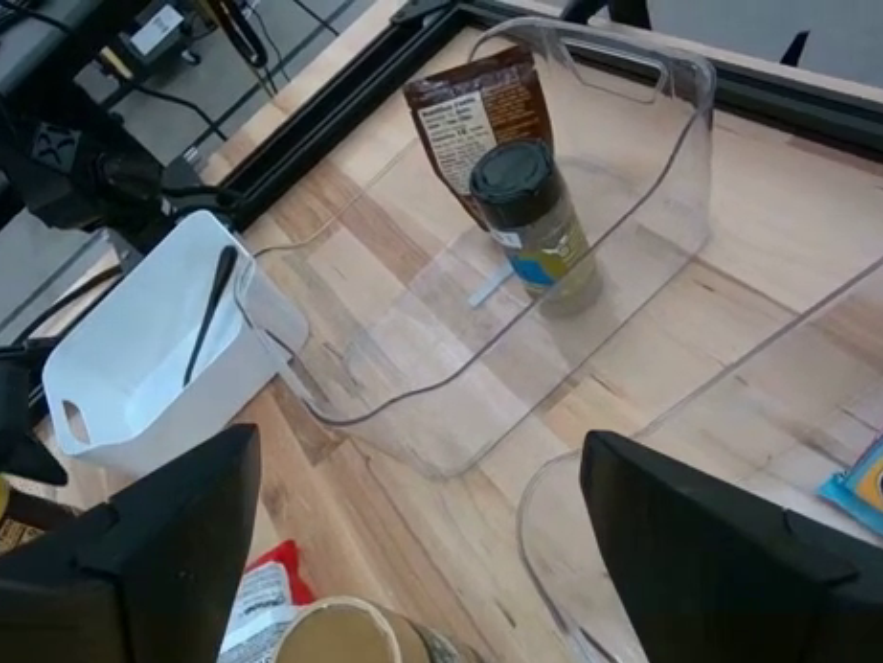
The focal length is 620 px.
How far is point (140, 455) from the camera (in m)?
0.459
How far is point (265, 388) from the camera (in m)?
0.491
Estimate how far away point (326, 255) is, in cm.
54.0
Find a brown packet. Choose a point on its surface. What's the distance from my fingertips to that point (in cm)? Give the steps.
Where the fingertips would meet: at (425, 453), depth ≈ 10.9 cm
Brown packet: at (477, 108), depth ≈ 36.6 cm
Ahead = object depth − fingertip depth = 36.6 − 10.9 = 25.7 cm
Right of the fingertips ≈ 5.6 cm
Down from the fingertips ≈ -15.9 cm
Distance = √(ahead² + right² + down²) = √(25.7² + 5.6² + (-15.9)²) = 30.7 cm
